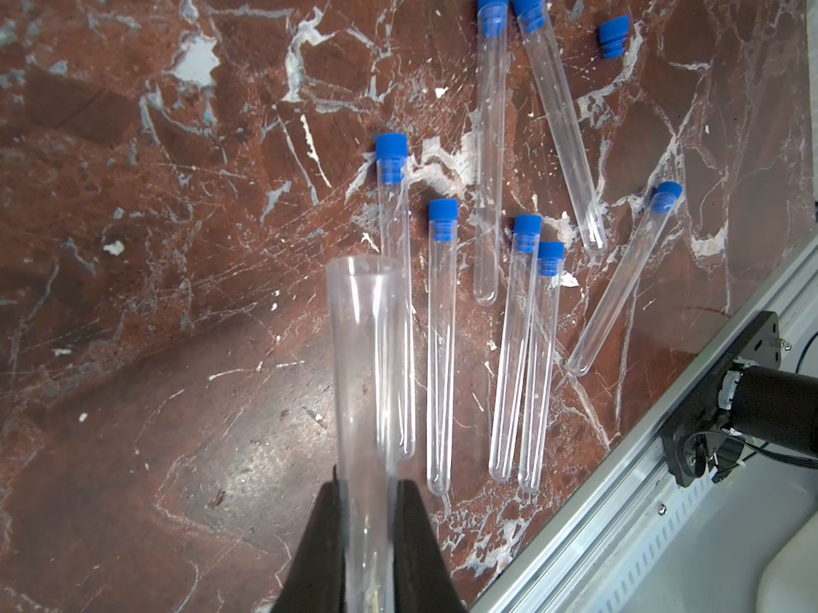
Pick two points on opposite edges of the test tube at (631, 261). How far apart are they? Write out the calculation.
Actual span ≈ 15.9 cm
Opposite edges: (573, 374), (674, 182)
Apparent span = √((674 - 573)² + (374 - 182)²) = 217 px
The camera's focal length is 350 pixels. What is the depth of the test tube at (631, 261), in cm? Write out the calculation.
Distance from the camera = focal length · actual span / apparent span = 350 · 15.9 / 217 = 25.6 cm
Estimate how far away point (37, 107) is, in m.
0.122
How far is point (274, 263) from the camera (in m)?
0.161
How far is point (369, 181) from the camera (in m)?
0.175
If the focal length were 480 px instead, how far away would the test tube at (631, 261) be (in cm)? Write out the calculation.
Distance from the camera = focal length · actual span / apparent span = 480 · 15.9 / 217 = 35.2 cm
